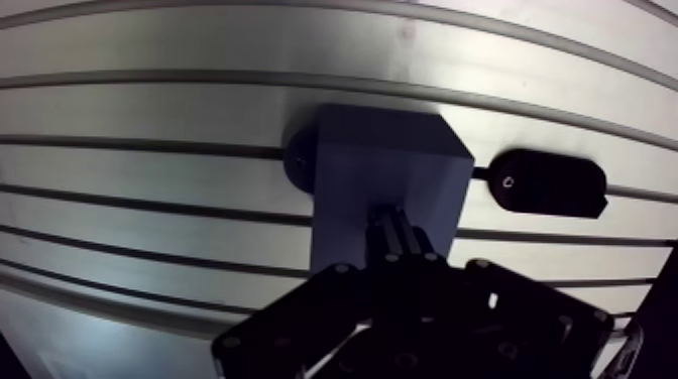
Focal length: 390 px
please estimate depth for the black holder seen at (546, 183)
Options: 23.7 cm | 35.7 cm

23.7 cm

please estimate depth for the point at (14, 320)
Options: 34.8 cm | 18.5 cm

34.8 cm

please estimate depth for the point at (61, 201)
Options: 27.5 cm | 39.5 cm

27.5 cm

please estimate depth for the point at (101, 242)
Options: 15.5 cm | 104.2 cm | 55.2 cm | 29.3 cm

29.3 cm

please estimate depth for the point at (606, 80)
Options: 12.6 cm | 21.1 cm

21.1 cm

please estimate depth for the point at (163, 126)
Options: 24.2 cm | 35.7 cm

24.2 cm

